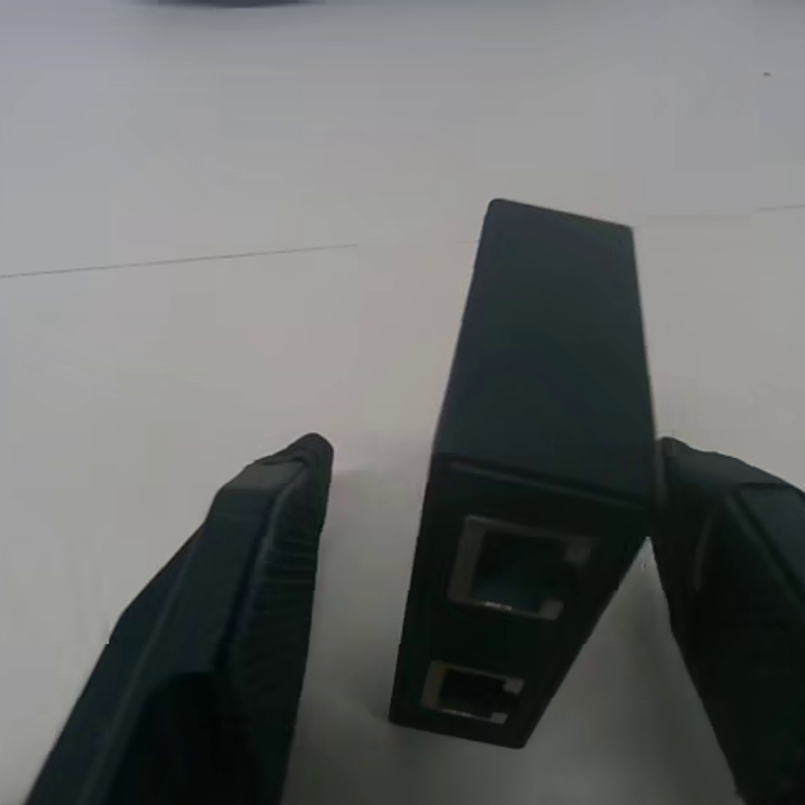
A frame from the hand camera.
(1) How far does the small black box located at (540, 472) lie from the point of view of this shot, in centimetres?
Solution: 6.1 centimetres
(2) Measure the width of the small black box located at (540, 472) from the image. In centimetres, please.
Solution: 2.1 centimetres
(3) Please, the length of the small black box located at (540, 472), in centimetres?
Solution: 7.2 centimetres
